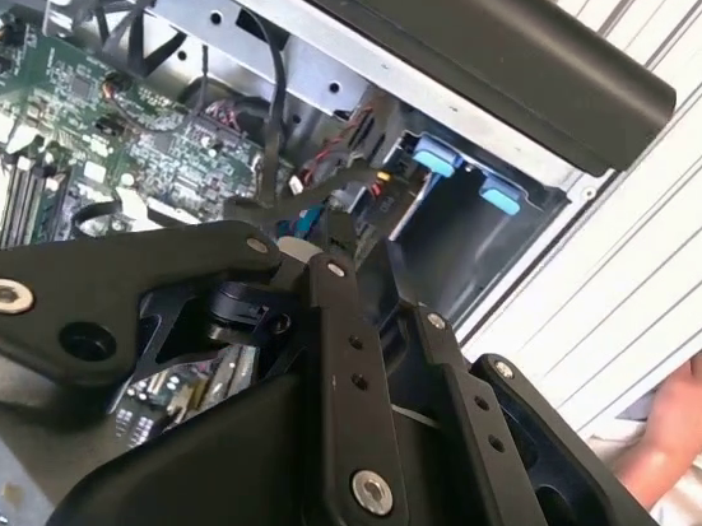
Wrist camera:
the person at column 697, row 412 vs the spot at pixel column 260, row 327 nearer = spot at pixel column 260, row 327
